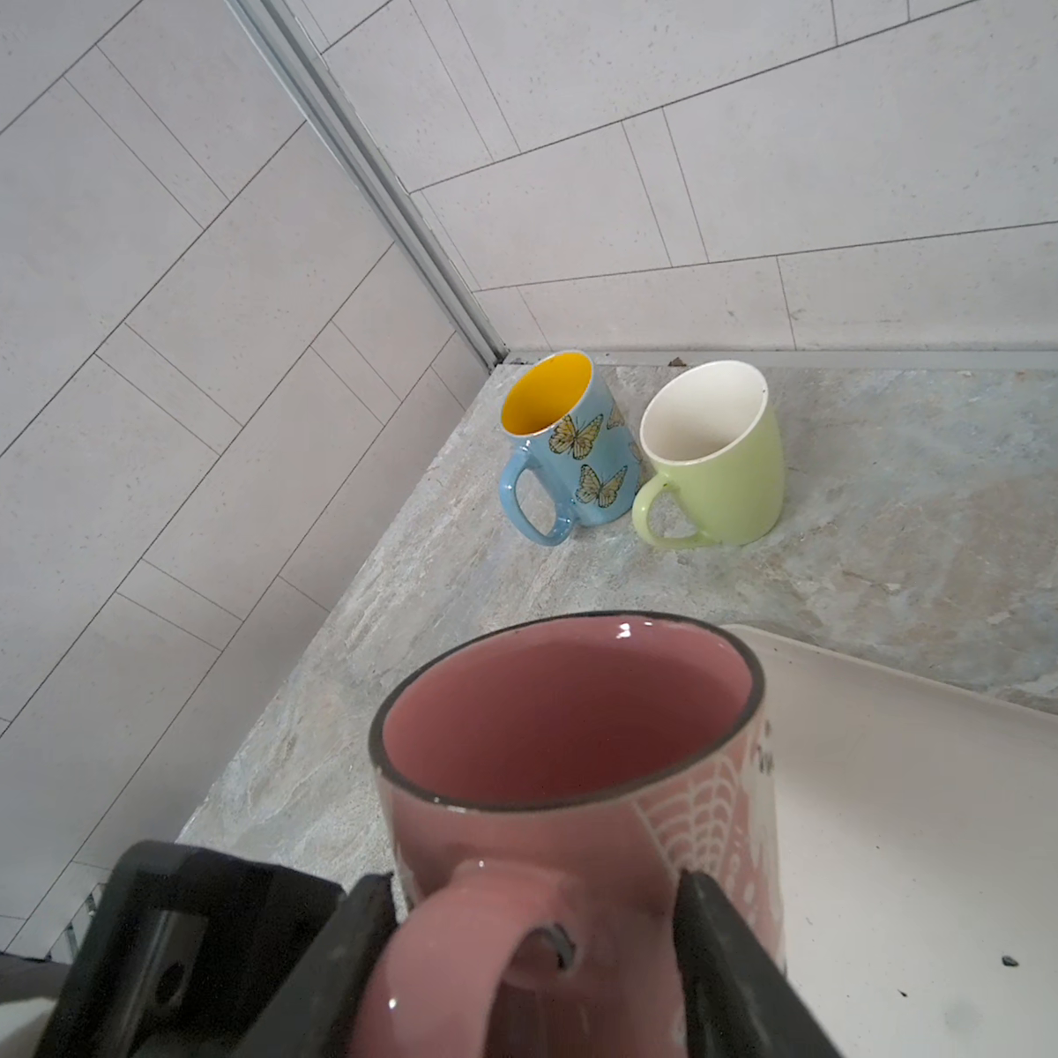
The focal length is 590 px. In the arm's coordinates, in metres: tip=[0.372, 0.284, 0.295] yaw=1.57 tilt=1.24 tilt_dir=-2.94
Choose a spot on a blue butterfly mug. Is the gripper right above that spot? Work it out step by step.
Blue butterfly mug: pixel (566, 428)
Going straight down, the gripper lands at: (820, 1044)
Offset right in the picture ~ -0.056 m
Offset up in the picture ~ 0.337 m
Picture right, in the arm's axes = (cos(yaw), sin(yaw)) = (cos(1.57), sin(1.57)) = (0.001, 1.000)
Picture up, in the arm's axes = (-sin(yaw), cos(yaw)) = (-1.000, 0.001)
Move = offset right * picture right + offset up * picture up = -0.056 * (0.001, 1.000) + 0.337 * (-1.000, 0.001) = (-0.337, -0.056) m
New position = tip + move = (0.372, 0.284) + (-0.337, -0.056) = (0.035, 0.228) m
Length of the move = sqrt((-0.337)**2 + (-0.056)**2) = 0.342 m
Lined up (within 0.02 m)? 0.342 >= 0.02, so no
